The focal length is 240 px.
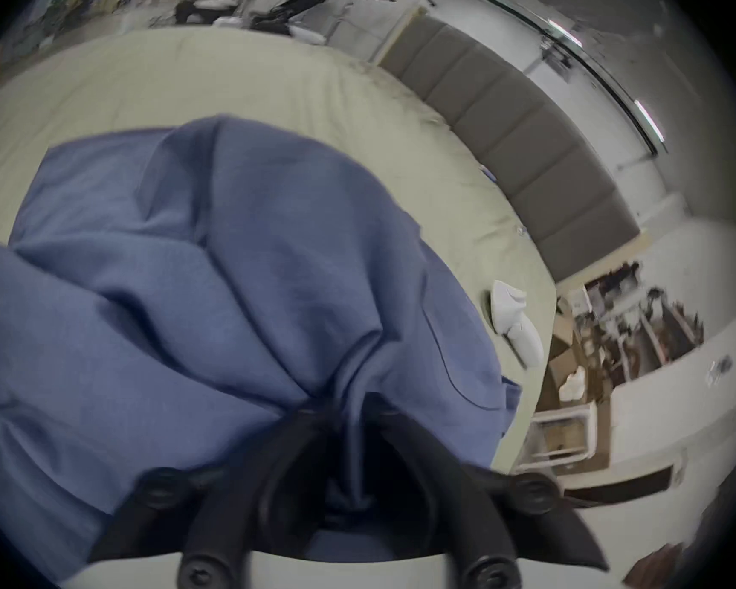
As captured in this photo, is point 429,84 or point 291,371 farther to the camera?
point 429,84

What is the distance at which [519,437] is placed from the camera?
0.212 m

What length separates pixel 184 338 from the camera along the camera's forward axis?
0.078m

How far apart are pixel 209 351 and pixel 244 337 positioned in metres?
0.016

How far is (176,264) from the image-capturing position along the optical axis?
8.2 cm

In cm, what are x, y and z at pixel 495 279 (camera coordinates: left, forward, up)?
(-17.7, 30.7, 1.9)

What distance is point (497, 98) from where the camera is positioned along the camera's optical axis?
53.0cm

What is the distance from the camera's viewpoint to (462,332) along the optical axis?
140 mm

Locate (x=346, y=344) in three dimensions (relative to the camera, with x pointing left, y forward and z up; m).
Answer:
(0.009, 0.099, -0.021)

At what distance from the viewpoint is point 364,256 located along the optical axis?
11.2 centimetres

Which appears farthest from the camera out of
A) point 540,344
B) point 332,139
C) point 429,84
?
point 429,84

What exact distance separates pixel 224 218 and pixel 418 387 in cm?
12.0

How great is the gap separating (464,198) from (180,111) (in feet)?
1.306

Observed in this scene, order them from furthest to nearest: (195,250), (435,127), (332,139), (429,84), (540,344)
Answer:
(429,84)
(435,127)
(540,344)
(332,139)
(195,250)

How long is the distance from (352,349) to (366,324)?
0.012m

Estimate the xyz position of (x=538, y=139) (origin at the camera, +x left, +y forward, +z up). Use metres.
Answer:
(-0.524, 0.515, 0.460)

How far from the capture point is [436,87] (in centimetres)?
63.8

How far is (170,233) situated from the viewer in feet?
0.286

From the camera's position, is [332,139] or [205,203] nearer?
[205,203]

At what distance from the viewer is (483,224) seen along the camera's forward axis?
0.355 m

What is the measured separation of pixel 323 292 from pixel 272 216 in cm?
4.2

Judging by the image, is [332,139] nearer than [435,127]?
Yes

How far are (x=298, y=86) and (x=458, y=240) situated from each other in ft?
1.036
